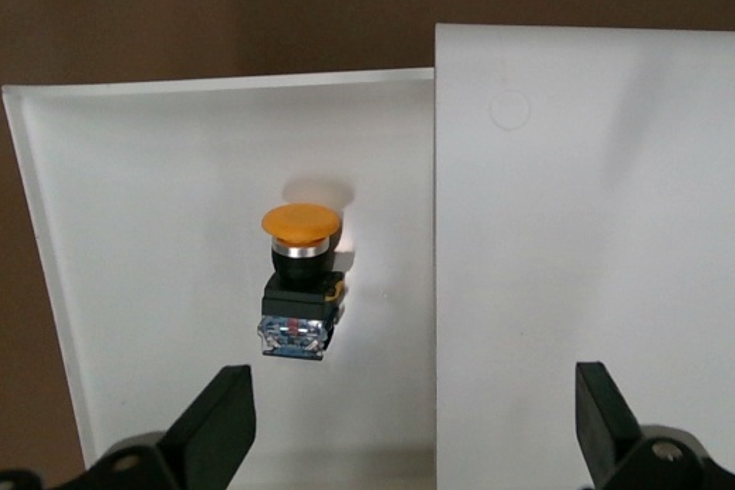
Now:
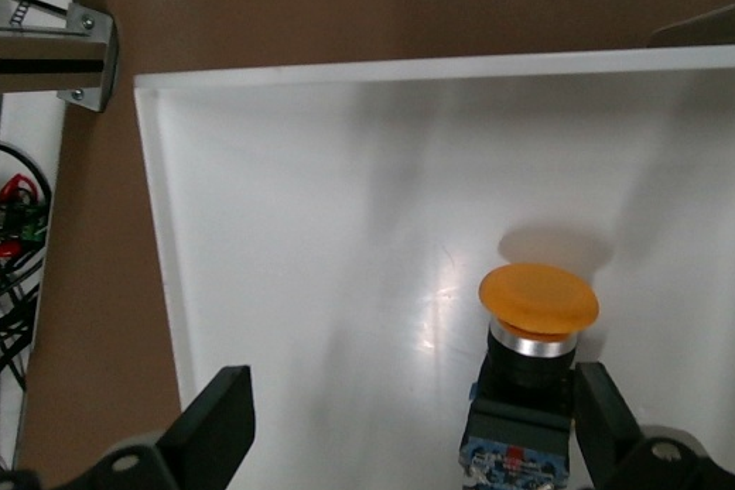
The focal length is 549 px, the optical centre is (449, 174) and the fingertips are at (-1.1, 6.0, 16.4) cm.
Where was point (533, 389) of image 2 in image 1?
[301, 279]
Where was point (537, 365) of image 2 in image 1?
[302, 263]
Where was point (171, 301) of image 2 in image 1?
[43, 251]
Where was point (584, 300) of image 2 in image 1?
[330, 220]
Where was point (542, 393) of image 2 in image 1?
[307, 281]
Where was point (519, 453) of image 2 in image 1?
[295, 323]
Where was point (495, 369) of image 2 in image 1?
[277, 270]
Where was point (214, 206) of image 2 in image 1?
[74, 179]
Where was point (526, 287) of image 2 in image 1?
[295, 217]
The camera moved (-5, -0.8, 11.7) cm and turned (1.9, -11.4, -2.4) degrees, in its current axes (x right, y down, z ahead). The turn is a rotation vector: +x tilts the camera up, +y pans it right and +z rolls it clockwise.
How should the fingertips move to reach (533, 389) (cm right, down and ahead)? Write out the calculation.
Same point in image 1: (301, 279)
Lens distortion: small
With the camera's turn undone = (301, 279) rotated by (-1.9, 11.4, 2.4) degrees = (409, 290)
Shift in x = 409 - 533 = -124 px
Pixels from centre = 409 - 449 = -40 px
Depth = (focal length * move right - pixels from centre * move ahead) / shift = (549 * (-5) - (-40) * 11.7) / (-124) = (-2745 - (-468)) / (-124) = -2277 / (-124) = 18.4 cm
Right of the camera = (x - centre x) * depth / focal length = (533 - 449) * 18.4 / 549 = 2.8 cm
Down from the camera = (y - centre y) * depth / focal length = (389 - 174) * 18.4 / 549 = 7.2 cm
Offset = (right, down, depth) - fingertips = (2.8, 7.2, 18.4) - (-1.1, 6.0, 16.4) = (3.9, 1.2, 2.0) cm
Between the fingers? no
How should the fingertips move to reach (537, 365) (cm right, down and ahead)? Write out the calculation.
Same point in image 1: (302, 263)
Lens distortion: small
With the camera's turn undone = (302, 263) rotated by (-1.9, 11.4, 2.4) degrees = (410, 275)
Shift in x = 410 - 537 = -127 px
Pixels from centre = 410 - 449 = -39 px
Depth = (focal length * move right - pixels from centre * move ahead) / shift = (549 * (-5) - (-39) * 11.7) / (-127) = (-2745 - (-456.3)) / (-127) = -2288.7 / (-127) = 18.0 cm
Right of the camera = (x - centre x) * depth / focal length = (537 - 449) * 18.0 / 549 = 2.9 cm
Down from the camera = (y - centre y) * depth / focal length = (365 - 174) * 18.0 / 549 = 6.3 cm
Offset = (right, down, depth) - fingertips = (2.9, 6.3, 18.0) - (-1.1, 6.0, 16.4) = (4.0, 0.3, 1.6) cm
Between the fingers? no
